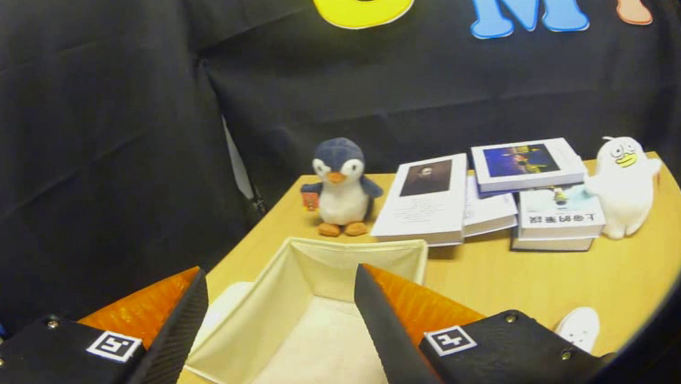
**Question:** Is it the spot at (x=440, y=168) or the spot at (x=515, y=287) that's farther from the camera?
**Answer:** the spot at (x=440, y=168)

**Question:** Is it the spot at (x=127, y=325) or the spot at (x=467, y=314) that's farther from the camera?
**Answer:** the spot at (x=467, y=314)

**Question:** Is it the spot at (x=345, y=176) or the spot at (x=163, y=102) that's farther from the camera?
**Answer:** the spot at (x=163, y=102)

**Question:** I want to know how far the spot at (x=51, y=247) is from the camera. Give it in inches.
**Answer:** approx. 19.6 inches

**Question:** how far is it the spot at (x=127, y=325) to the spot at (x=163, y=102)
Give it in inches.
**Answer:** approx. 37.4 inches

**Question:** How far apart, point to point, are the spot at (x=345, y=176) and the spot at (x=51, y=247)? Give it in inches.
**Answer:** approx. 31.0 inches

**Question:** how far between the spot at (x=440, y=168) and the spot at (x=467, y=314)
Give it in inches.
**Answer:** approx. 23.6 inches

